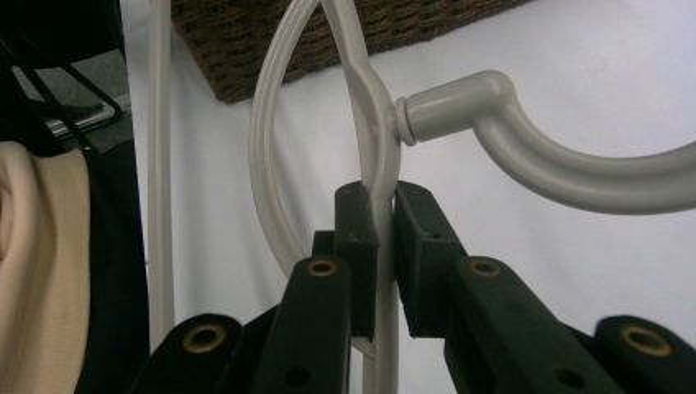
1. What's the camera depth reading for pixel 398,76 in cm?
29.7
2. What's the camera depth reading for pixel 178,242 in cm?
24.9
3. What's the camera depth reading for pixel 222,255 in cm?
24.1
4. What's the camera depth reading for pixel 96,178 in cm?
34.1
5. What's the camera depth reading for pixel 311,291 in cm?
6.5
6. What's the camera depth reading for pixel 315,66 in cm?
29.9
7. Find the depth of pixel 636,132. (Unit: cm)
25.0
